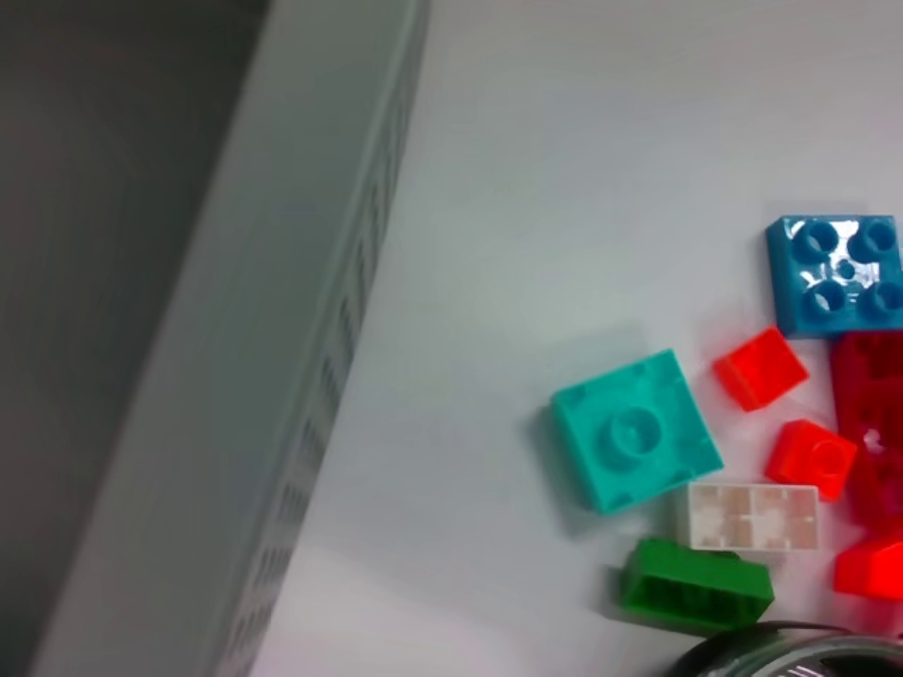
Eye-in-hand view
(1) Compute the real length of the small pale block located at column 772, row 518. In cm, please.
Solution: about 3.2 centimeters
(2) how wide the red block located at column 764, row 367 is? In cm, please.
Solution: about 1.8 centimeters
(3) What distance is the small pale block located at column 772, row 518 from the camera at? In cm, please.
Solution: about 20.5 centimeters
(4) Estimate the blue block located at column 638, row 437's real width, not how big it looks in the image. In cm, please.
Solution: about 3.2 centimeters
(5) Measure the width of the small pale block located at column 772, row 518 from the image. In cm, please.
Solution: about 1.5 centimeters
